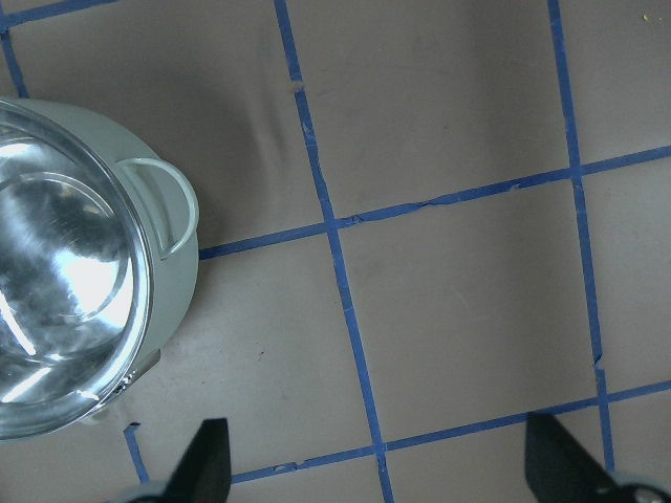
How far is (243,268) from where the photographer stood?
46.5 cm

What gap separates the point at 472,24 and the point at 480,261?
0.703 feet

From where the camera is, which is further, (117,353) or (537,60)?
(537,60)

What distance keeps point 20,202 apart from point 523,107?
1.470 feet

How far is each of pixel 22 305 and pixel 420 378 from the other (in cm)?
37.6

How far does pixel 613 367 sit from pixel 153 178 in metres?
0.467

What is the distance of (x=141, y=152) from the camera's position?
1.248ft

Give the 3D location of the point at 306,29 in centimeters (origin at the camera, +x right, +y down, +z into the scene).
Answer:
(-2.7, -19.4, 42.7)

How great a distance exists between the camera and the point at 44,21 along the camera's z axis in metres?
0.421

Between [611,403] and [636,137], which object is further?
[611,403]

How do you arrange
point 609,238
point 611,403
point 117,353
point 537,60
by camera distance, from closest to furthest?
point 117,353
point 537,60
point 609,238
point 611,403

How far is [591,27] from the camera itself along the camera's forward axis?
432mm

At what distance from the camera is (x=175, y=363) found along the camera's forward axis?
48.1cm

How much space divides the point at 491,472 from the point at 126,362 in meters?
0.384

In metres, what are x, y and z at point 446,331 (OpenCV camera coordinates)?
(0.107, 0.079, 0.481)

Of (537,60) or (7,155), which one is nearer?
(7,155)

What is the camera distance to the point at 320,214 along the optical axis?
0.457m

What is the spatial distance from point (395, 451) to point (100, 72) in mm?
460

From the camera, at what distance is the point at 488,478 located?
1.681 feet

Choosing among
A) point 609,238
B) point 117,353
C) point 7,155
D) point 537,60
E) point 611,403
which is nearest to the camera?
point 117,353

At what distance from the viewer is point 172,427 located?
1.622ft

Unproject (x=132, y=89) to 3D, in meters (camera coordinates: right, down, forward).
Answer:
(-0.182, -0.144, 0.433)

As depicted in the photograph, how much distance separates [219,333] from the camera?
1.564 ft
